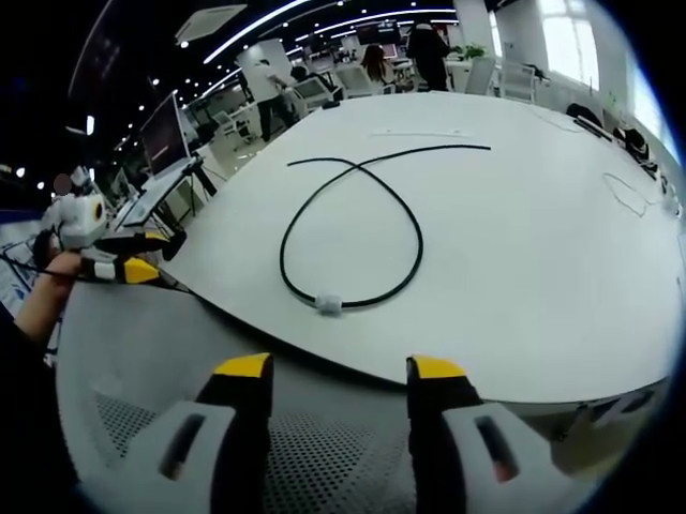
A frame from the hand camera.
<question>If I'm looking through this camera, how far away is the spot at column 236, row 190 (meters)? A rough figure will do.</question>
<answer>0.60</answer>
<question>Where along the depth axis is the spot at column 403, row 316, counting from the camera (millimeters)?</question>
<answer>241</answer>
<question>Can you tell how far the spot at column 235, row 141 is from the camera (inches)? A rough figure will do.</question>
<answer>163</answer>
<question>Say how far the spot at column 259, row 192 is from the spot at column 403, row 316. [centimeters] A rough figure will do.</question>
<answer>47</answer>
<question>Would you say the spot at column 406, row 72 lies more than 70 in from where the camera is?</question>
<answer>Yep.</answer>
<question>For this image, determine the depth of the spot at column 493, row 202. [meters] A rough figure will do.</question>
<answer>0.30</answer>
